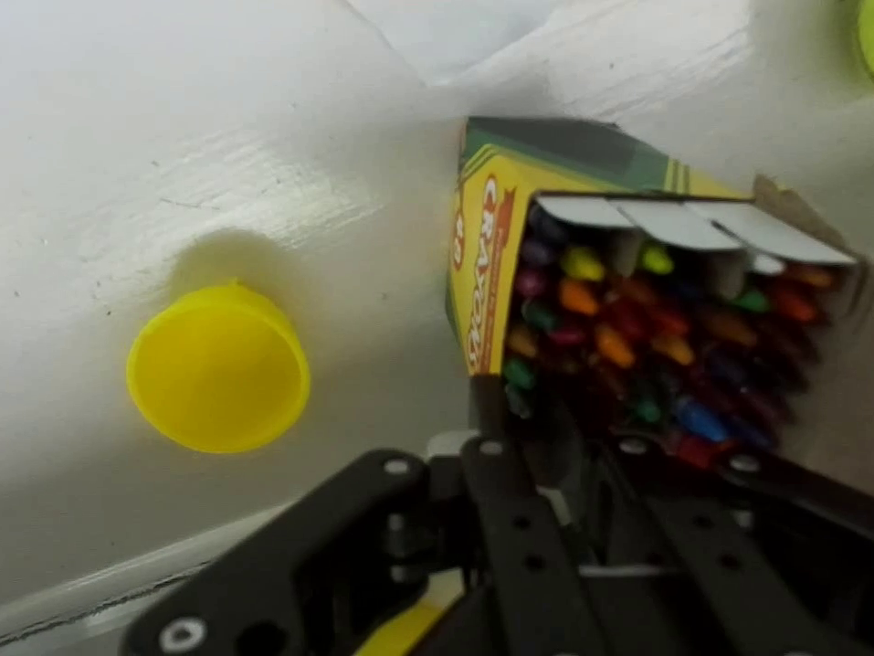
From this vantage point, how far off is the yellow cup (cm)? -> 25.4
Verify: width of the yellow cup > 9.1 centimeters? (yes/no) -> no
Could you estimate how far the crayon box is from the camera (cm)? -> 19.1
